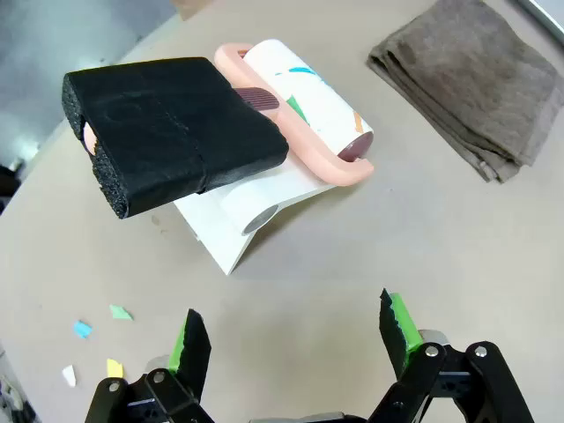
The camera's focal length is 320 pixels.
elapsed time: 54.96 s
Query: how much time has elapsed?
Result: 54.96 s have elapsed.
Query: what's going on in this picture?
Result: a two-fingered gripper is over a pale table with a black padded thing, a pink plastic piece, white rolls, a folded brown-grey cloth and some little coloured scraps on it.
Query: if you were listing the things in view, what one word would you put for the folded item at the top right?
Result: cloth
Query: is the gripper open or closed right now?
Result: it's wide open
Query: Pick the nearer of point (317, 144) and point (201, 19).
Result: point (317, 144)
